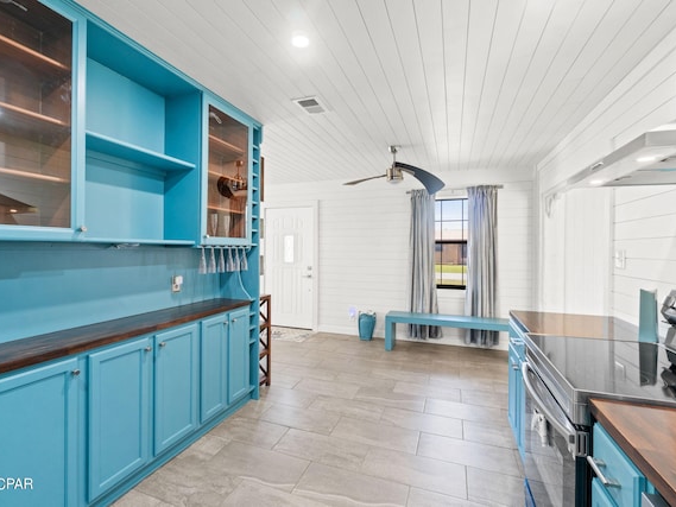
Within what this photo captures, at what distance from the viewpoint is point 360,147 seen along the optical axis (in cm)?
396

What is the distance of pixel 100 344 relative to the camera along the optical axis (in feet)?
5.68

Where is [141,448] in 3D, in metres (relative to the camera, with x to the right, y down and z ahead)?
(-1.19, 1.18, 2.00)

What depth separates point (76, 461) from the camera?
1.62 m

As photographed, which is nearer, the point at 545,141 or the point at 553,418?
the point at 553,418

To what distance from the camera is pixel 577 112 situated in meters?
2.91

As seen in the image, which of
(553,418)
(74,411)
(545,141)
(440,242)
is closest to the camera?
(553,418)

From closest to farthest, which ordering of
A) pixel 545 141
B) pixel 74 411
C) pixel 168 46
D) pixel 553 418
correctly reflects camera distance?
pixel 553 418 → pixel 74 411 → pixel 168 46 → pixel 545 141

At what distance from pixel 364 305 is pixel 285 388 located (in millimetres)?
2448

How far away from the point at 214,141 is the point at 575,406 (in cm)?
279

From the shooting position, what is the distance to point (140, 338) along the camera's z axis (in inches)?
78.0

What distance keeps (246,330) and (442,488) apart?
191cm

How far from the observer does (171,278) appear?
2668 millimetres

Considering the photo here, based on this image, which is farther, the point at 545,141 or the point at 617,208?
the point at 545,141

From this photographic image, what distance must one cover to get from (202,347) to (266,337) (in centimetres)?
117

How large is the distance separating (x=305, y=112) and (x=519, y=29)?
1.69 meters

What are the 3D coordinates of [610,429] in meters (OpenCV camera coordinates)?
(0.81, 0.53, 1.03)

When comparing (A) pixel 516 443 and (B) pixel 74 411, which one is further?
(A) pixel 516 443

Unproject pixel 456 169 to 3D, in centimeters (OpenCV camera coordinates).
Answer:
(176, -126, 505)

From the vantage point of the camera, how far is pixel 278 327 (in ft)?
20.1

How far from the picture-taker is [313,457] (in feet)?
7.68

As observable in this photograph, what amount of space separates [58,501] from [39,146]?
5.58ft

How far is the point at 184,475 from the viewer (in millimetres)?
2101
